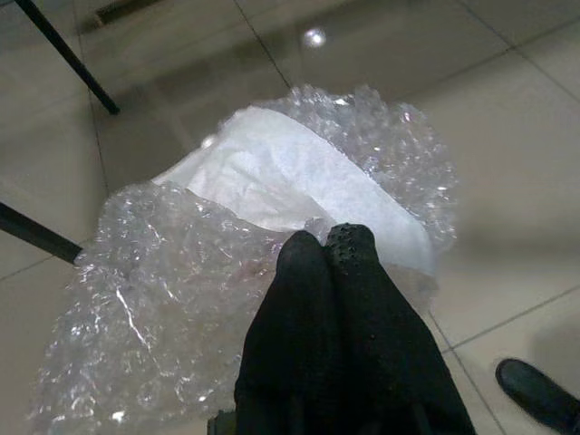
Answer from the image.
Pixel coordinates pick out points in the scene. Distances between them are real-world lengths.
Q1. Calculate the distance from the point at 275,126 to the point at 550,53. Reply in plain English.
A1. The actual distance between the point at 275,126 and the point at 550,53 is close to 107.3 centimetres.

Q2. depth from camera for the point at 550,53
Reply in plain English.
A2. Measured from the camera, the point at 550,53 is 89.8 centimetres away.

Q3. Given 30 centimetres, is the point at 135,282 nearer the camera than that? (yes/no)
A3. Yes.

